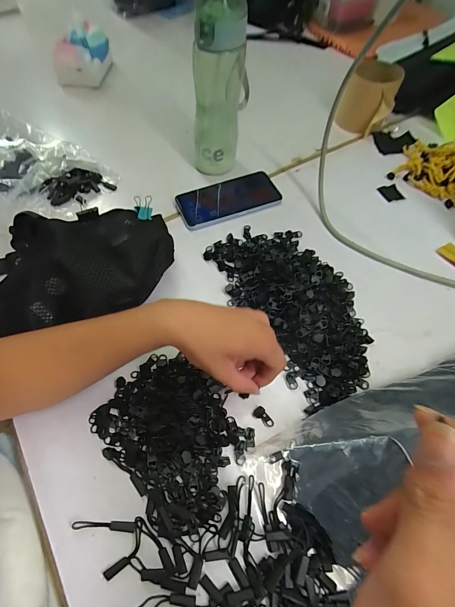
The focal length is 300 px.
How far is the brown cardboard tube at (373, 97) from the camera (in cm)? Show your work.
Edge pixels: (382, 61), (355, 134)
Actual size across the line of sight ≈ 13.9 cm
Size in the image = √((382 - 355)² + (134 - 61)²) = 78 px
Distance = focal length × actual size / size in the image = 300 × 13.9 / 78 = 53.5 cm
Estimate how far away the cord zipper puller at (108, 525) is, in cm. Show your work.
Edge pixels: (72, 523), (135, 527)
Actual size across the line of sight ≈ 6.2 cm
Size in the image = √((135 - 72)² + (527 - 523)²) = 63 px
Distance = focal length × actual size / size in the image = 300 × 6.2 / 63 = 29.5 cm
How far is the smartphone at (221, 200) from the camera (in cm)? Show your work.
Edge pixels: (179, 214), (274, 184)
Actual size across the line of sight ≈ 15.8 cm
Size in the image = √((274 - 179)² + (214 - 184)²) = 100 px
Distance = focal length × actual size / size in the image = 300 × 15.8 / 100 = 47.4 cm
